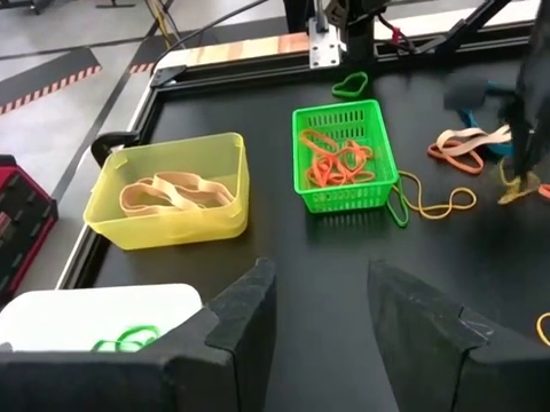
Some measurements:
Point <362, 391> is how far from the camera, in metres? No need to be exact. 0.32 m
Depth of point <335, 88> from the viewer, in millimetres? 607 mm
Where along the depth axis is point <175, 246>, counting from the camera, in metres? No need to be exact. 0.46 m
